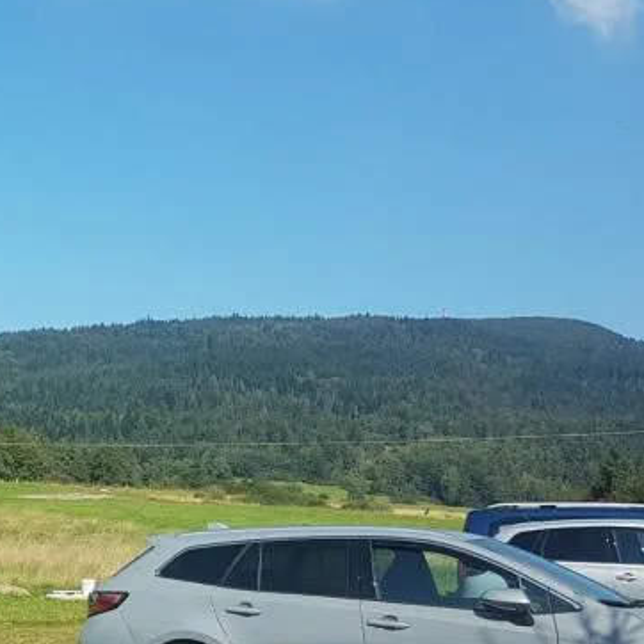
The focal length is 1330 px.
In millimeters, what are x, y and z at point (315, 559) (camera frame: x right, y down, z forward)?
(-47, 1773, 9821)

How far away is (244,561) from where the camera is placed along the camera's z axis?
395 inches

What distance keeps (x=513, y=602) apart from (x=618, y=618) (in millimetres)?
707

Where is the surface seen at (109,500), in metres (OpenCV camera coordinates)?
(-12.69, 10.68, 78.86)

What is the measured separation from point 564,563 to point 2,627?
931 centimetres

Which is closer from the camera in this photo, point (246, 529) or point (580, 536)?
point (246, 529)

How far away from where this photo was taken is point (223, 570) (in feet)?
33.0

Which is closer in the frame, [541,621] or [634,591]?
[541,621]

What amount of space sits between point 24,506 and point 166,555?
200 ft

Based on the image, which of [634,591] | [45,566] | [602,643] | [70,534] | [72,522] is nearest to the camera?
[602,643]

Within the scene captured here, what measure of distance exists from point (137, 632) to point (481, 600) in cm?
263

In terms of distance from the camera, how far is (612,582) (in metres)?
14.8

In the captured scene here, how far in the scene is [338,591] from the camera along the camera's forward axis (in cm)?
961

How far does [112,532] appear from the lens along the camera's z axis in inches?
1910

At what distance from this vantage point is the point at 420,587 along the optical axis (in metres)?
9.47

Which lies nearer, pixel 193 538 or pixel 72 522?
pixel 193 538

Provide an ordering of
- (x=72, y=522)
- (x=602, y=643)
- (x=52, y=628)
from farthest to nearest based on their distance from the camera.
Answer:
(x=72, y=522), (x=52, y=628), (x=602, y=643)

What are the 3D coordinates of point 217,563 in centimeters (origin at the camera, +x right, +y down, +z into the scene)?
(-80, 185, 1012)

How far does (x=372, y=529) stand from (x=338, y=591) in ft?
1.97

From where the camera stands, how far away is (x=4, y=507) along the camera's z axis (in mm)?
65210

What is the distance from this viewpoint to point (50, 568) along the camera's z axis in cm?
3331

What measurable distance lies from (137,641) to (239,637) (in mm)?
815

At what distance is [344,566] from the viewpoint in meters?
9.72
